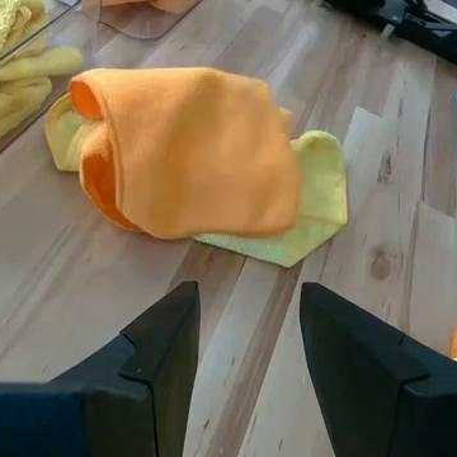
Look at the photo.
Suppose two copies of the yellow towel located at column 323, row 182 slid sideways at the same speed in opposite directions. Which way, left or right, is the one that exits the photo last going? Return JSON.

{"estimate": "left"}

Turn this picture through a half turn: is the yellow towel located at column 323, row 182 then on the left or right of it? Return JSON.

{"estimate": "left"}

